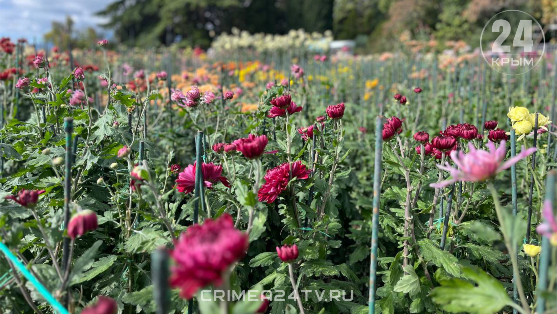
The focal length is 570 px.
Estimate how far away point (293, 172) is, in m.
0.996
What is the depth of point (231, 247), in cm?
52.8
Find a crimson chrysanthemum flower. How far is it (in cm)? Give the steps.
Location: (205, 254)
Endpoints: (174, 286), (233, 226)
Span in the image = sqrt((233 - 174)**2 + (286 - 226)**2) = 84 px
True span ~ 7.9 cm
Distance = focal length * true span / span in the image = 570 * 7.9 / 84 = 53.6 cm
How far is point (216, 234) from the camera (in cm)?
54.8
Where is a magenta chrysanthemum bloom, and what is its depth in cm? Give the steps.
Location: (479, 163)
Endpoints: (430, 184), (535, 148)
Span in the image = sqrt((535 - 430)**2 + (184 - 148)**2) = 111 px
True span ~ 13.1 cm
Distance = focal length * true span / span in the image = 570 * 13.1 / 111 = 67.3 cm
